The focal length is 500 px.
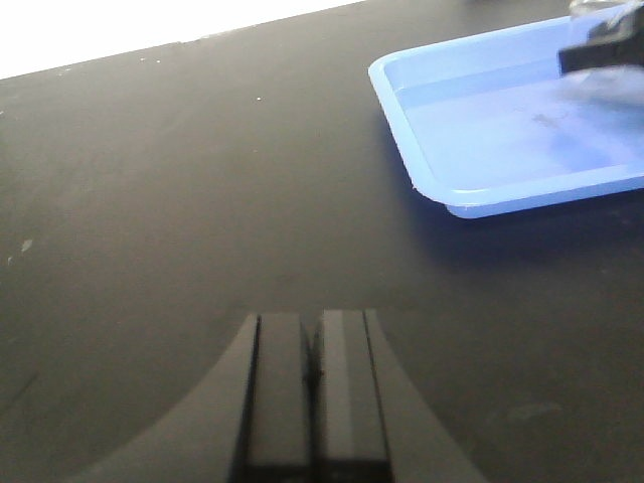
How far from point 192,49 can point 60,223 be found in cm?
40.7

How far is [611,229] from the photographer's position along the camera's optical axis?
0.290 meters

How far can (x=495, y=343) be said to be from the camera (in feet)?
0.812

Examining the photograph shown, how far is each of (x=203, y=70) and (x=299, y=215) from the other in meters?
0.373

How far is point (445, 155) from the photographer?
1.257 feet

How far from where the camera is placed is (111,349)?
0.292m

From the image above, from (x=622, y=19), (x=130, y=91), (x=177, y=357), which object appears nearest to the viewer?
(x=177, y=357)

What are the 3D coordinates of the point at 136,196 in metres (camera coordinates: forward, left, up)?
(0.427, 0.152, 0.020)

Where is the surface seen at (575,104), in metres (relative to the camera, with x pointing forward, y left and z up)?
(0.404, -0.212, 0.094)

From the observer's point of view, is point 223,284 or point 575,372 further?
point 223,284

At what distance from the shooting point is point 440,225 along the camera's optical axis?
321mm

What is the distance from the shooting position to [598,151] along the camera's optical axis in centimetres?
35.0

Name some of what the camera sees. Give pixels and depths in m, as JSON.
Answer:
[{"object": "worktop", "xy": [181, 170], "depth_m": 0.448}]

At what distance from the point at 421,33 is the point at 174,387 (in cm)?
51.1

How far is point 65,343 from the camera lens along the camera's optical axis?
0.302 meters

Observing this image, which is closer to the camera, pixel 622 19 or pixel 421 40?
pixel 622 19

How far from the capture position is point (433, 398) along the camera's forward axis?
0.231m

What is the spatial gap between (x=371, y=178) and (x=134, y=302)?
0.626ft
